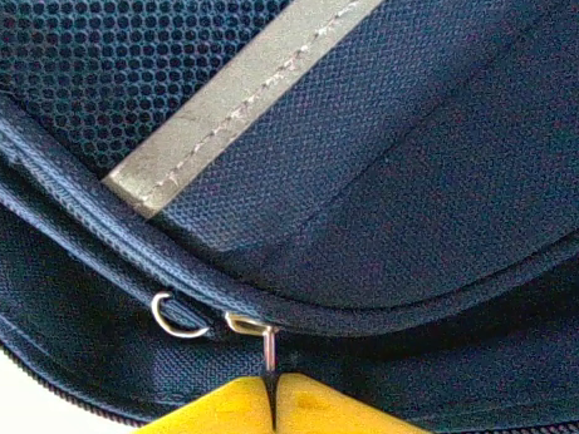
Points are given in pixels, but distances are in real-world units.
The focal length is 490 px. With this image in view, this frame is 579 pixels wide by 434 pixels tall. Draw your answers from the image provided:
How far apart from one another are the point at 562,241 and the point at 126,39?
0.099 m

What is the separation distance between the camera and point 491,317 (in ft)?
0.377

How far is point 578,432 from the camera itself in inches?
4.00

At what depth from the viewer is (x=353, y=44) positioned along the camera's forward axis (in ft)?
0.311

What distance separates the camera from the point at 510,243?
0.106m

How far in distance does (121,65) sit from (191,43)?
0.047 ft

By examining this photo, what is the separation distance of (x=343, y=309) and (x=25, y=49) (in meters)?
0.080

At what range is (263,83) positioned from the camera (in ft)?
0.307

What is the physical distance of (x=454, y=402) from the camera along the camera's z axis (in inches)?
4.15

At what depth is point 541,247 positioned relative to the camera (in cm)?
10.6

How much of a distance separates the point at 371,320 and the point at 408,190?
0.093 feet

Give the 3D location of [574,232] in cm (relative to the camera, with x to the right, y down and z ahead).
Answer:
(6.1, 0.3, 10.7)

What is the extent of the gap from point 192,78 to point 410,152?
48 mm

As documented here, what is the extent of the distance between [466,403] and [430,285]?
2.6 cm

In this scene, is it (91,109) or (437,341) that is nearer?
(91,109)

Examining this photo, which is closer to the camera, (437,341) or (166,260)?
(166,260)

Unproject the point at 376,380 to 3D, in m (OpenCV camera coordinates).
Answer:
(0.019, 0.036, 0.110)

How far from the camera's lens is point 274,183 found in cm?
9.8

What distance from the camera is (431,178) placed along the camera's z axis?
105 mm

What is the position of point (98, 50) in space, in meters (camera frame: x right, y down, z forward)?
(-0.036, -0.032, 0.090)
